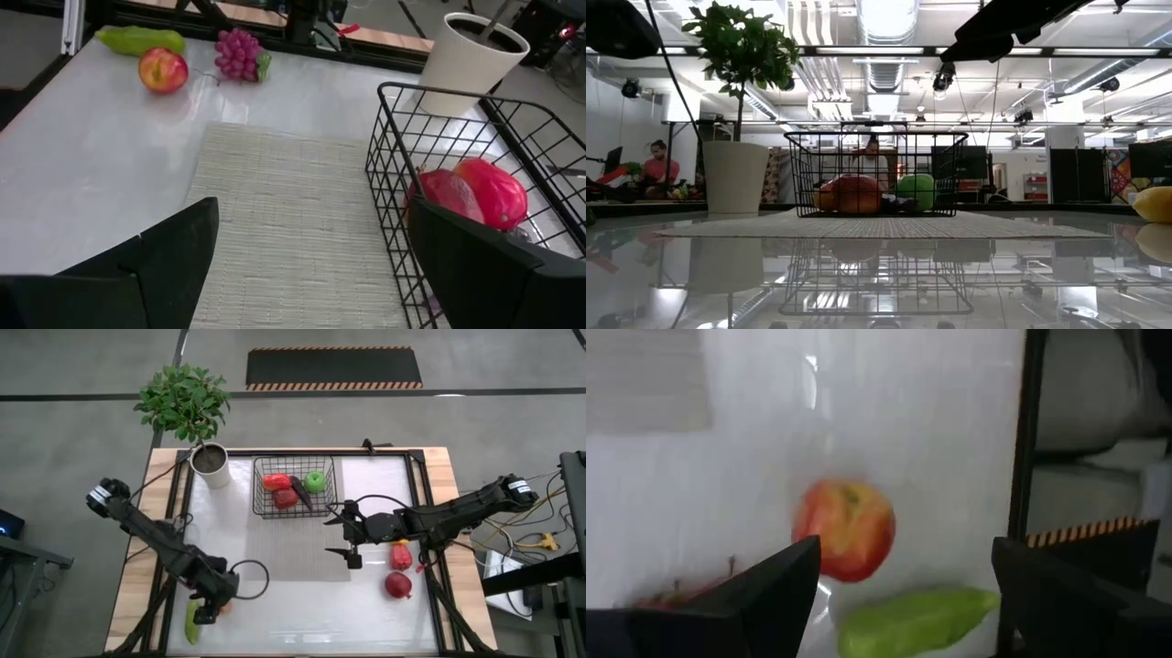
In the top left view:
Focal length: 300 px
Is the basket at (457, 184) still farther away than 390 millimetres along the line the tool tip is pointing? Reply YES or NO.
NO
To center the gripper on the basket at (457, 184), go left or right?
right
